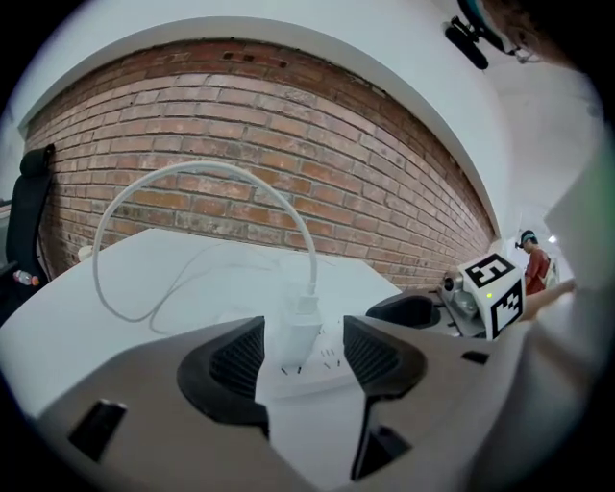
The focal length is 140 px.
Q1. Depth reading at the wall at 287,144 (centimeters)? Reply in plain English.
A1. Looking through the camera, the wall at 287,144 is about 39.2 centimeters away.

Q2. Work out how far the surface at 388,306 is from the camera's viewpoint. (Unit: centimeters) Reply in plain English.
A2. The image puts the surface at 388,306 at a depth of 18.8 centimeters.

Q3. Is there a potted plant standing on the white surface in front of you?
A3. No, there is no potted plant on the white surface.

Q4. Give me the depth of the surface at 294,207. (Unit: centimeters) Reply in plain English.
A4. In camera coordinates, the surface at 294,207 has a depth of 46.2 centimeters.

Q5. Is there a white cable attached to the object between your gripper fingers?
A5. Yes, a white cable loops up from the white object between the fingers.

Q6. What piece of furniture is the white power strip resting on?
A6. Table

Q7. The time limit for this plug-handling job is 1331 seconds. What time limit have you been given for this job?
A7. The time limit for this job is 1331 seconds.

